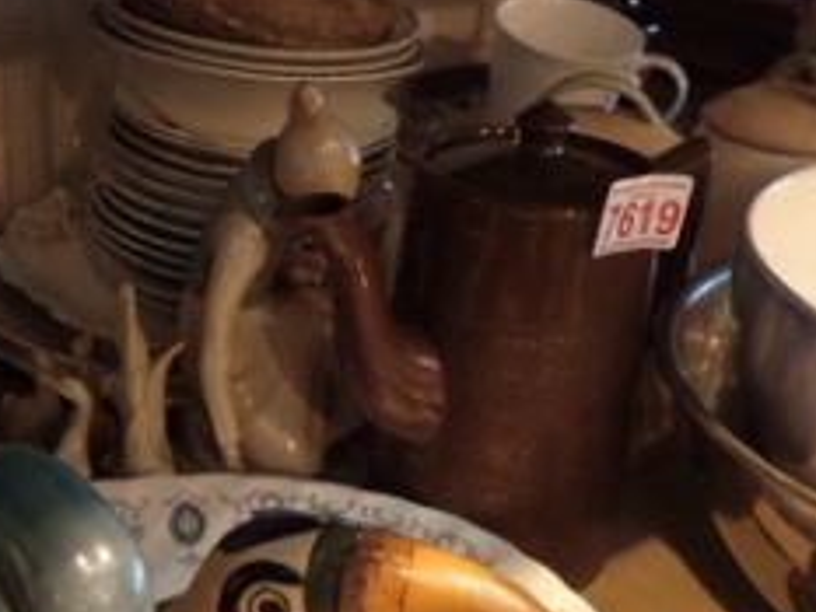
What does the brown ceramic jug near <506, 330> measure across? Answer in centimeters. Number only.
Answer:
19.5
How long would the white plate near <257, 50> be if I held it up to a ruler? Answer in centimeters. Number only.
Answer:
17.0
